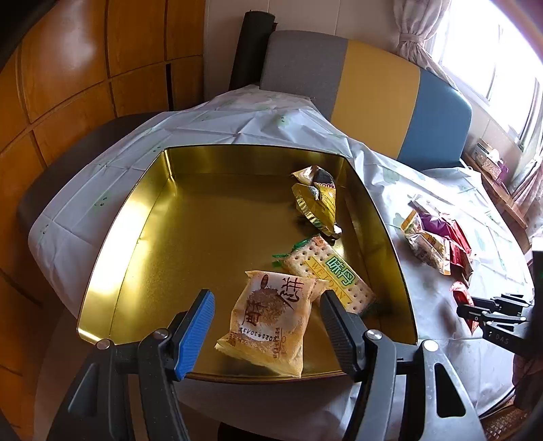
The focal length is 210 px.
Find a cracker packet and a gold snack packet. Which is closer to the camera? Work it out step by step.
Cracker packet: pixel (329, 271), depth ≈ 18.6 cm
Gold snack packet: pixel (317, 200), depth ≈ 21.9 cm
Depths: 18.6 < 21.9
Answer: cracker packet
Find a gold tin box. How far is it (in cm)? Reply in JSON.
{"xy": [189, 217], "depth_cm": 24.7}
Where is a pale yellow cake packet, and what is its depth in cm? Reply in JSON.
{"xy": [272, 315], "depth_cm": 15.2}
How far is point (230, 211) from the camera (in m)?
0.257
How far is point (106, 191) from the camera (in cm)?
27.7
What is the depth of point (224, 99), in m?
0.619
